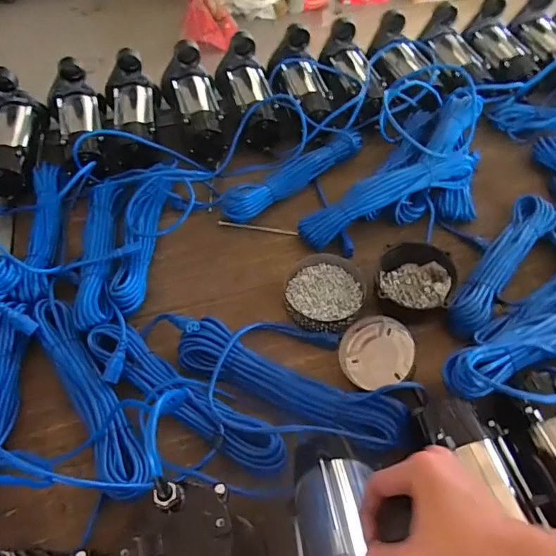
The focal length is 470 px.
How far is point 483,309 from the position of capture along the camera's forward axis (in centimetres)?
75.8

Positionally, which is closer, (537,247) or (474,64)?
(537,247)

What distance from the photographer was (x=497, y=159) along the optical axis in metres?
1.026

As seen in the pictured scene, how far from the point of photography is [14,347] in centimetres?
73.1

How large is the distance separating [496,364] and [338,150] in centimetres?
55.2

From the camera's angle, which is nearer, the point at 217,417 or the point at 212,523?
the point at 212,523

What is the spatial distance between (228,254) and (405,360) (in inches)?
14.98

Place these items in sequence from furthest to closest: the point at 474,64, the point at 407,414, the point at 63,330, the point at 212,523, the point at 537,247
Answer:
the point at 474,64 > the point at 537,247 > the point at 63,330 > the point at 407,414 > the point at 212,523

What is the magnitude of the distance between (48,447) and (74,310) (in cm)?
20.7

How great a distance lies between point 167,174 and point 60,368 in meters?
0.414

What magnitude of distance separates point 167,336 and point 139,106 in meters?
0.576

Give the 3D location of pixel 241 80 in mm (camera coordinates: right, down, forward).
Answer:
(-84, -458, 1099)

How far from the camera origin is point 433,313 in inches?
31.03

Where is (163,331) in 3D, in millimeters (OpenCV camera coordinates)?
(-181, 84, 748)

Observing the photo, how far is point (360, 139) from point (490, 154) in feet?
0.950

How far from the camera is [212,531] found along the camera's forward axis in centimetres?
35.9

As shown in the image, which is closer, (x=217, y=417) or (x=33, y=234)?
(x=217, y=417)

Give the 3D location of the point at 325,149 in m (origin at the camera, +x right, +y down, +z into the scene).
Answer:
(0.099, -0.267, 0.987)

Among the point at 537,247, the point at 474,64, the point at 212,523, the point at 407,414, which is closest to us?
the point at 212,523

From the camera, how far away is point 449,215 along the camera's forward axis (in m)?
0.896

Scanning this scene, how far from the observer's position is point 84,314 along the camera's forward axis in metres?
0.747

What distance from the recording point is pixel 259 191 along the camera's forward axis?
919 mm

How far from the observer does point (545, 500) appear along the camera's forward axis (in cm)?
53.5
